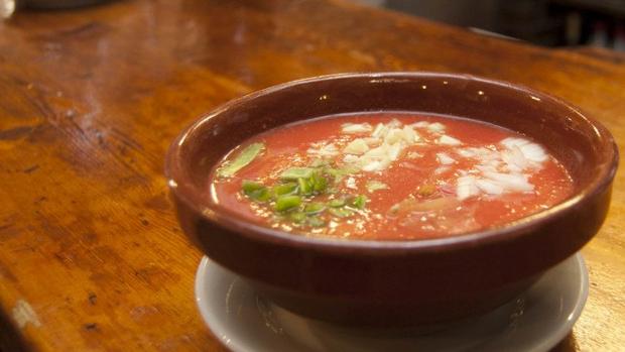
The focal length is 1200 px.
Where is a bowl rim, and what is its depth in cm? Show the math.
Position in the image: (391, 245)
Opposite edges: (169, 185), (613, 177)
Size in pixels = sqrt((613 - 169)^2 + (185 - 177)^2) = 444 px
Physical size: about 15.8 cm
Depth = focal length * physical size / size in pixels = 1200 * 15.8 / 444 = 42.7 cm
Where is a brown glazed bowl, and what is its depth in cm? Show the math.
Position in the image: (393, 263)
Opposite edges: (178, 209), (608, 197)
Size in pixels = sqrt((608 - 178)^2 + (209 - 197)^2) = 430 px
Physical size: about 15.5 cm
Depth = focal length * physical size / size in pixels = 1200 * 15.5 / 430 = 43.3 cm
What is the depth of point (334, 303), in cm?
42.8
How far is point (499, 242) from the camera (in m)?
0.41
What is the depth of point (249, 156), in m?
0.52
